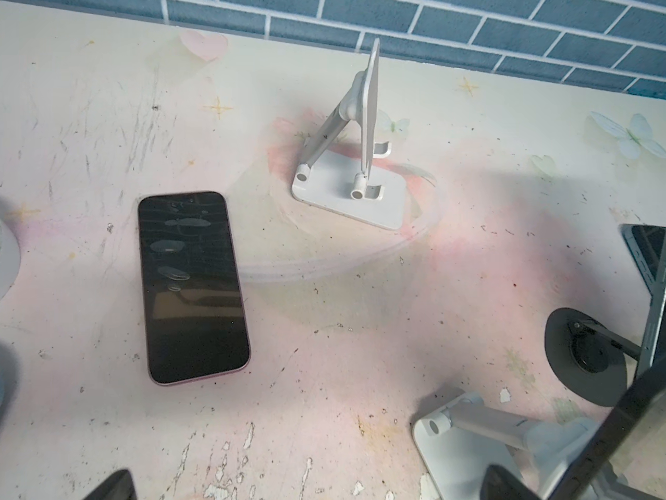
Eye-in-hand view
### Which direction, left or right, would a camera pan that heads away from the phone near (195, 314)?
right

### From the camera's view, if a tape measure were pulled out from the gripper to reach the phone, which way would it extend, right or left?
left

